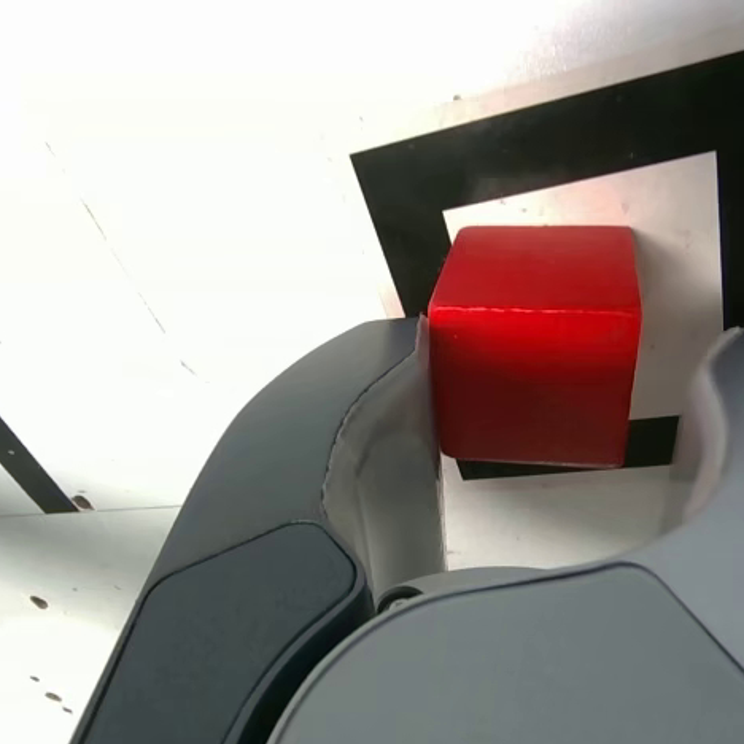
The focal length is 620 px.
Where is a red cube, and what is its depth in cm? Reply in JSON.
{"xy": [534, 317], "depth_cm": 11.7}
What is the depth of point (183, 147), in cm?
15.5
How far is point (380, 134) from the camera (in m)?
0.143
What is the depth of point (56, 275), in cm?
18.7
